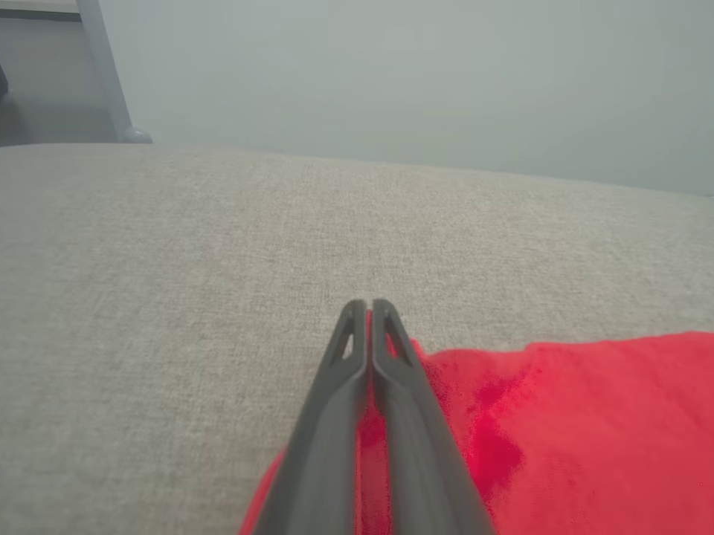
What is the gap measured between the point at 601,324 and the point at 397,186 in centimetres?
13.7

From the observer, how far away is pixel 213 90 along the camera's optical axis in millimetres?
517

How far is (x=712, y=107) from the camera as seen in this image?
49.3 centimetres

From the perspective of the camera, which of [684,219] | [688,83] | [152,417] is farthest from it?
[688,83]

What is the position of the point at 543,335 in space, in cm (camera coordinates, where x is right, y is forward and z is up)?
(7.3, 13.6, -2.6)

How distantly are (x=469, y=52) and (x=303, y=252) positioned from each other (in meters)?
0.440

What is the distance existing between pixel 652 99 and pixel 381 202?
0.534 m

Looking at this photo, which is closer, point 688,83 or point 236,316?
point 236,316

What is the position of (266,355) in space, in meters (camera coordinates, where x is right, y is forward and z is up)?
(-0.030, 0.122, -0.030)

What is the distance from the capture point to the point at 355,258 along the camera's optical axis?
165 millimetres

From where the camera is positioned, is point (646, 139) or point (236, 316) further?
point (646, 139)

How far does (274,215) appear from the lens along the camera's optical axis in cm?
19.0

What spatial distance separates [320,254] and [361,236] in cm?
2.5

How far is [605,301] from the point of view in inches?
6.05

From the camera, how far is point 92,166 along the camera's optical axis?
0.223 metres

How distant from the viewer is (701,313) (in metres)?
0.153

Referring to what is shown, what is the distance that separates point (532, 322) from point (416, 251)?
61 millimetres

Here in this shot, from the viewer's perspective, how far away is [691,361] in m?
0.125

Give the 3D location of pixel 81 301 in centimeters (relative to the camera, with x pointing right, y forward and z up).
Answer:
(-10.1, 13.6, -1.3)

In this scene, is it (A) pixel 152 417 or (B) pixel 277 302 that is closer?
(A) pixel 152 417

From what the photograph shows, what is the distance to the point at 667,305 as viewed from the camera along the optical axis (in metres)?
0.156

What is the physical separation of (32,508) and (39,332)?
0.200 ft

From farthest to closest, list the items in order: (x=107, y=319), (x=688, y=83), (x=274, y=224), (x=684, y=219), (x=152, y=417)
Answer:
(x=688, y=83)
(x=684, y=219)
(x=274, y=224)
(x=107, y=319)
(x=152, y=417)
